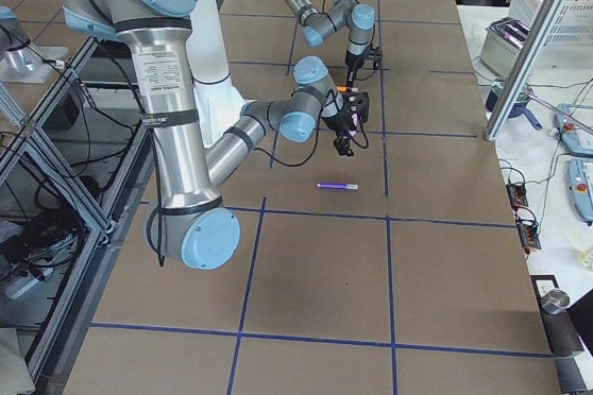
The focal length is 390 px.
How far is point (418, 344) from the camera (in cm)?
100.7
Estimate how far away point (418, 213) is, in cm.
125.1
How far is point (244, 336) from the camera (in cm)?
102.4
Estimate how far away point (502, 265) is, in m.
1.143
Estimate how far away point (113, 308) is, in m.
1.063
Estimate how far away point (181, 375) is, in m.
0.963
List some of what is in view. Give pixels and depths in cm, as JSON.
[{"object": "silver toaster", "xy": [503, 40], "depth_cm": 173.9}, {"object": "metal cup", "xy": [554, 301], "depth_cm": 109.4}, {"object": "small plastic bottle", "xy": [592, 257], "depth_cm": 121.1}, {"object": "orange black connector strip", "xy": [528, 230], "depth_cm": 128.9}, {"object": "blue pot with lid", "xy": [520, 108], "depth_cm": 160.3}]
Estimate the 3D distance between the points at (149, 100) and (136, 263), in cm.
64.8
